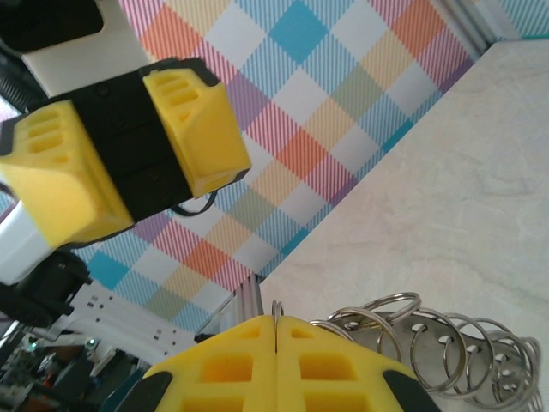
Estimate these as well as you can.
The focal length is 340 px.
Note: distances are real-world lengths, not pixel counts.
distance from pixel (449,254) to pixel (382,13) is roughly 49.4 centimeters
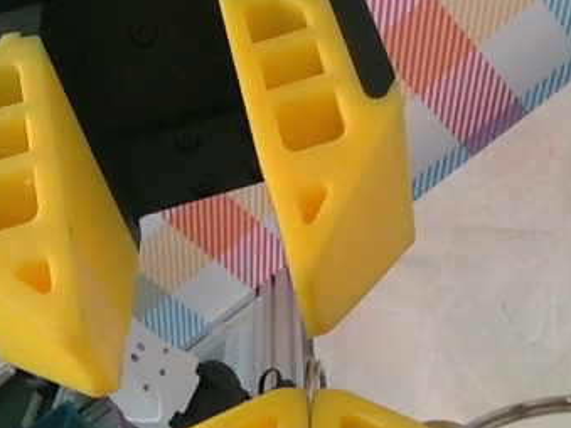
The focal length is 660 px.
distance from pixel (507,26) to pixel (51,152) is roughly 72.7 centimeters
